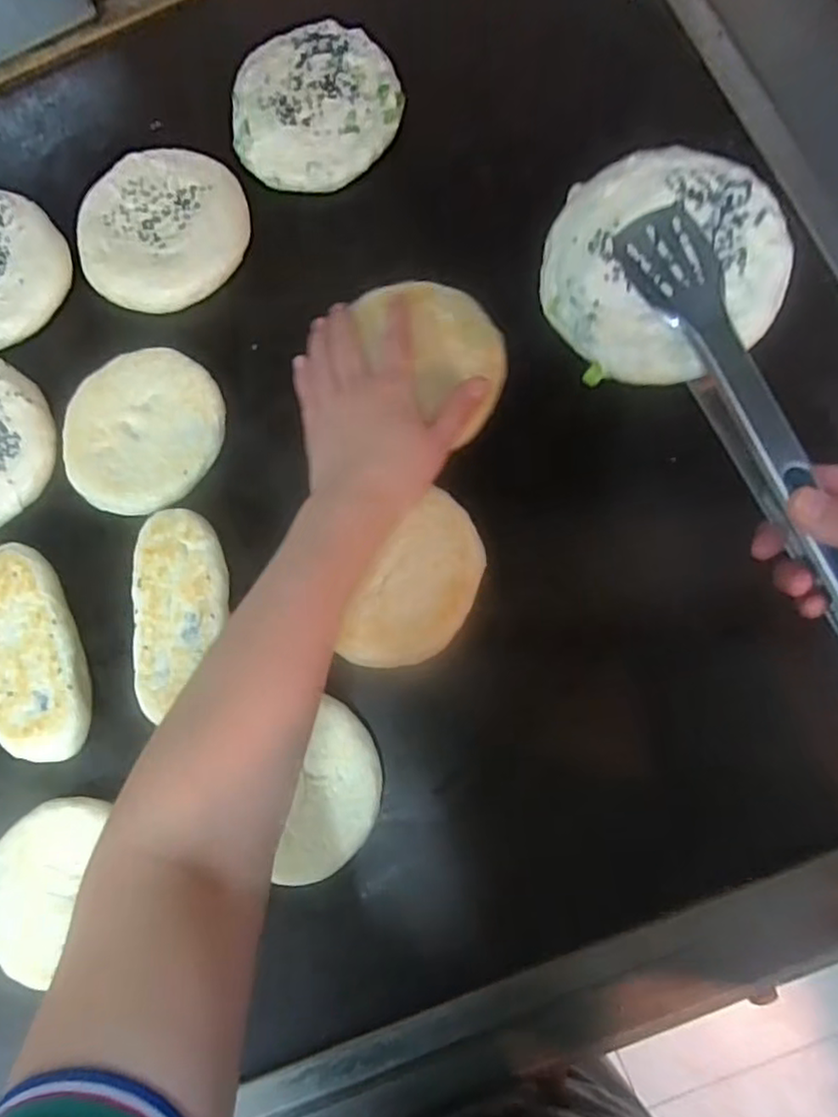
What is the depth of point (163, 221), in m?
0.484
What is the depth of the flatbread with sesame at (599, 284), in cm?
36.8
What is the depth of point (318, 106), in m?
0.482
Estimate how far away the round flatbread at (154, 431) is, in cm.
47.5
